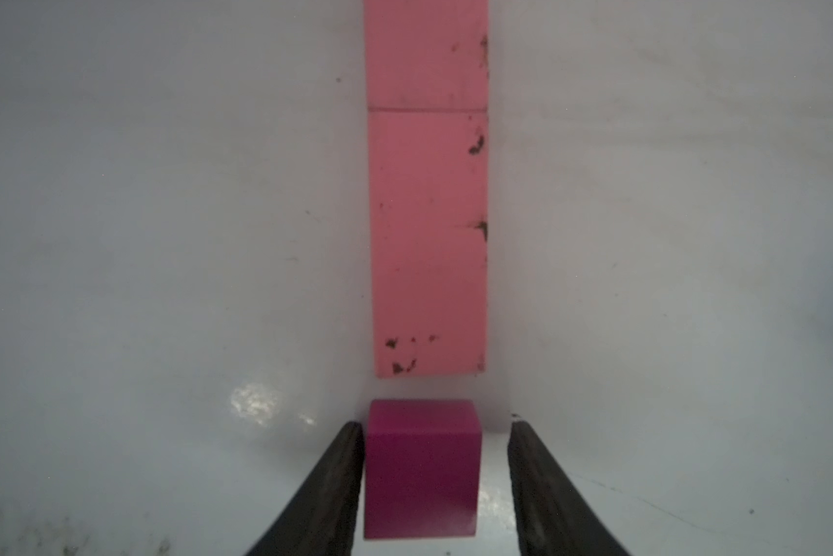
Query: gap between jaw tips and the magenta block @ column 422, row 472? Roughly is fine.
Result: 12 millimeters
